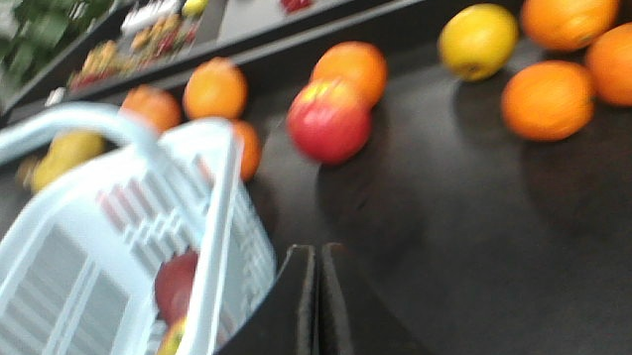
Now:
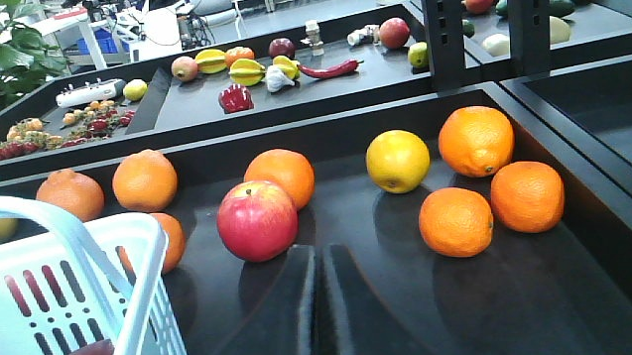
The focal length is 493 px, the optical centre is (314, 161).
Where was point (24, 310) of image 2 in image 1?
[119, 225]
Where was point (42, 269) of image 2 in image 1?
[129, 181]
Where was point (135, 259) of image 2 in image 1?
[213, 167]
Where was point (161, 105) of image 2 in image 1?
[222, 16]
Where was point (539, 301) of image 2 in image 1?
out of view
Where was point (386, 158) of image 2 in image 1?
[463, 41]
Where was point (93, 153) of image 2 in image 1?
[164, 71]
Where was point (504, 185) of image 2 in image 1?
[606, 54]
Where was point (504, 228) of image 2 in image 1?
[605, 104]
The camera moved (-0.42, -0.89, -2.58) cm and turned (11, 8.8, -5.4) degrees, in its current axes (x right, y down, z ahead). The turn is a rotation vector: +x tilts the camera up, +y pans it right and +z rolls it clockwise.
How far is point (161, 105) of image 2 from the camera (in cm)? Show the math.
In image 1: (222, 16)
Lens distortion: small
With the camera's turn undone = (222, 16) rotated by (-11, -8.8, 5.4) degrees = (156, 99)
Shift in y = 99 - 105 = -6 px, too small to triangulate
Estimated depth ≈ 132.0 cm
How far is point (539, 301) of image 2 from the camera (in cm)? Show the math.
In image 1: out of view, so can't triangulate
Estimated depth ≈ 45.5 cm
